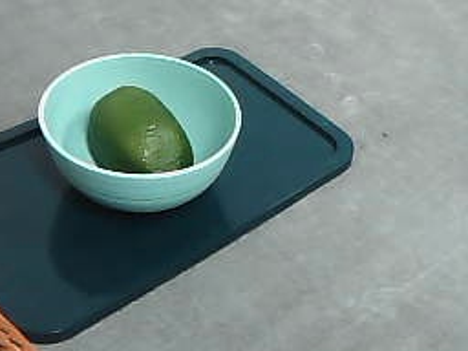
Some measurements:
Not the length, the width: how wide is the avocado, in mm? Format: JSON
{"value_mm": 58}
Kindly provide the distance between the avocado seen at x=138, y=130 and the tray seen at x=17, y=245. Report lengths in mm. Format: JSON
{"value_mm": 99}
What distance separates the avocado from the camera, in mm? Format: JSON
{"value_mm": 515}
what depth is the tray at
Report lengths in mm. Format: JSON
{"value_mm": 495}
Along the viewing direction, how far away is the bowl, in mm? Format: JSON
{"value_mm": 532}
